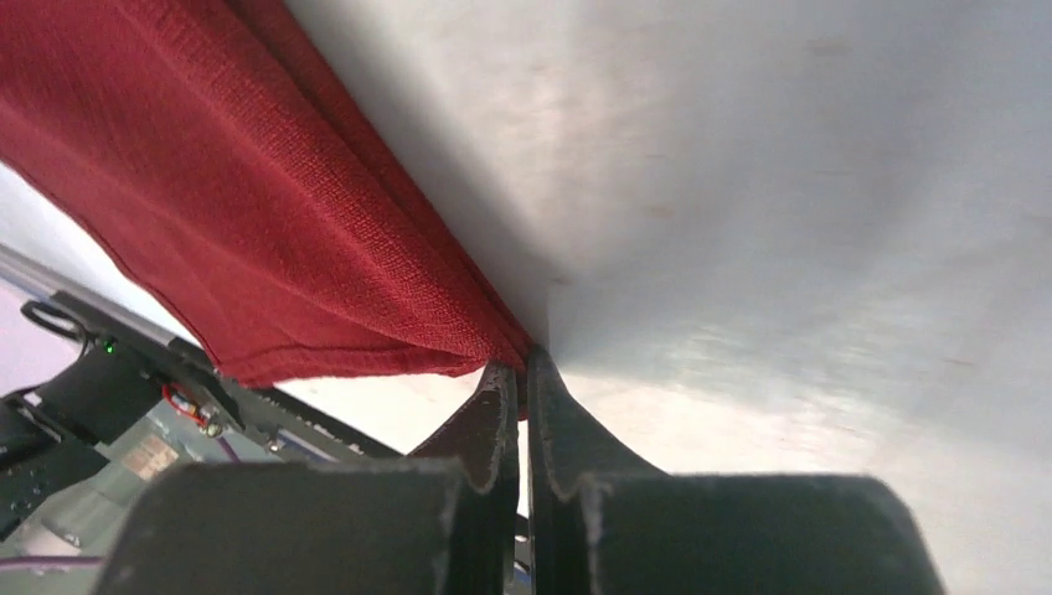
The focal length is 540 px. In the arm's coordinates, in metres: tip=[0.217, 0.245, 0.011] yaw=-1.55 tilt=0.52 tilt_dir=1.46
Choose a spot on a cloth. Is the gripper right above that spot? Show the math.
Cloth: pixel (187, 133)
Where the gripper would land: (531, 349)
Error right in the image ≈ -0.103 m
Error up in the image ≈ 0.044 m
Image right, in the arm's axes = (cos(yaw), sin(yaw)) = (cos(-1.55), sin(-1.55)) = (0.021, -1.000)
Image up, in the arm's axes = (-sin(yaw), cos(yaw)) = (1.000, 0.021)
Move = error right · image right + error up · image up = -0.103 · (0.021, -1.000) + 0.044 · (1.000, 0.021) = (0.042, 0.104) m
Target = tip + move = (0.217, 0.245) + (0.042, 0.104) = (0.259, 0.349) m
Distance to move = √(0.042² + 0.104²) = 0.112 m
Lined up (within 0.02 m)? 0.112 ≥ 0.02, so no
